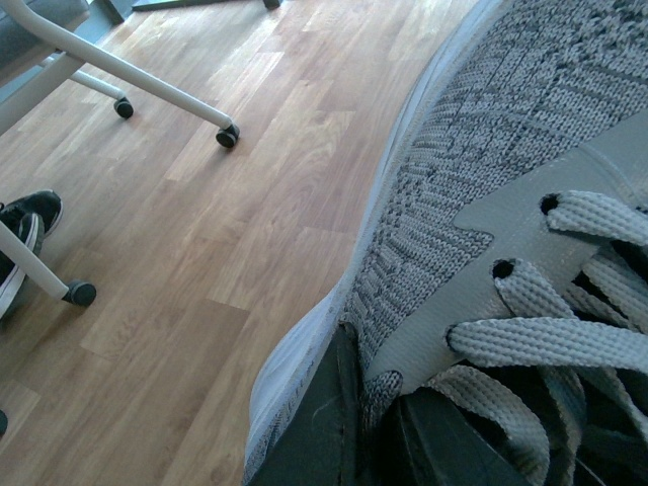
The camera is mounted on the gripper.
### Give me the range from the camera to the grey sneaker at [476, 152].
Approx. 81 mm.

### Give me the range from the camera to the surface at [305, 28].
Approx. 1160 mm.

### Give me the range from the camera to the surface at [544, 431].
Approx. 74 mm.

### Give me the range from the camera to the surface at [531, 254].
Approx. 68 mm.

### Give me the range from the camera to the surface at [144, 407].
Approx. 637 mm.

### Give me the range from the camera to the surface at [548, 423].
Approx. 76 mm.

